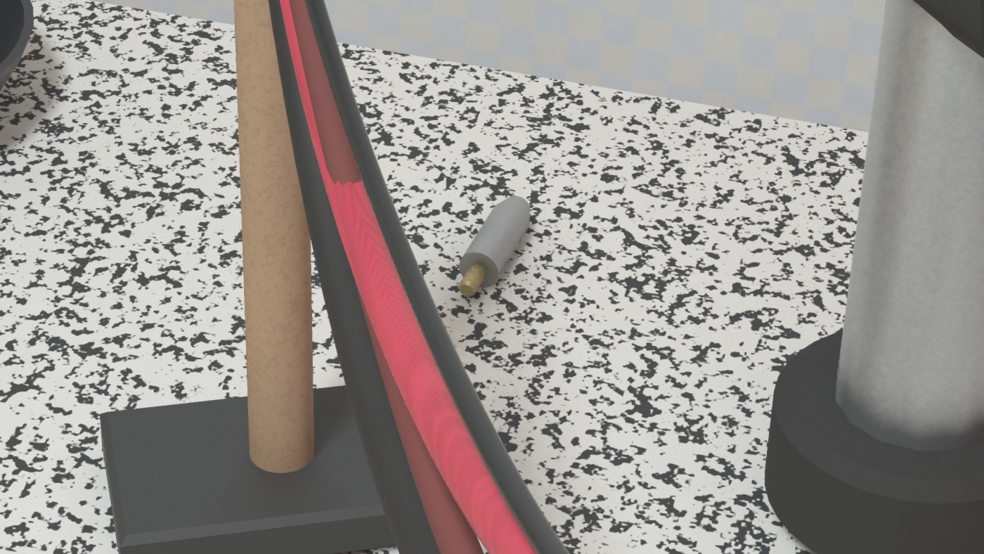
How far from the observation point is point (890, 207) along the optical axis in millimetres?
631

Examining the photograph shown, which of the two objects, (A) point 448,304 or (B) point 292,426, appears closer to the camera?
(B) point 292,426

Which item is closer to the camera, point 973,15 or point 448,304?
point 973,15

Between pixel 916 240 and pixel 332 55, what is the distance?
0.590ft

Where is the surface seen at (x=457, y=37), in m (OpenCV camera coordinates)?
(-0.014, -0.095, 1.035)

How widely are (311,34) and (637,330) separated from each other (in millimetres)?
246

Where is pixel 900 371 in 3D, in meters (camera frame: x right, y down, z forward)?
(0.102, 0.024, 0.653)

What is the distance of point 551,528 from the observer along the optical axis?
36.1cm

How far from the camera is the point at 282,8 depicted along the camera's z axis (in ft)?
1.821

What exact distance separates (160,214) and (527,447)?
157 mm

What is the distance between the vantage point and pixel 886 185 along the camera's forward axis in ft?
2.066

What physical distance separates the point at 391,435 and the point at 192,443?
0.213m

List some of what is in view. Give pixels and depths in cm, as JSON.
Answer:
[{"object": "plug", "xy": [494, 245], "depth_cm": 77.5}]

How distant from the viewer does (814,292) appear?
780 mm

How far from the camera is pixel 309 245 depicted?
0.648 m

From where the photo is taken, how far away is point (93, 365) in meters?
0.742

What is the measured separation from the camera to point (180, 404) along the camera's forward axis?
0.704m

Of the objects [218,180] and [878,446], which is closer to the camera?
[878,446]
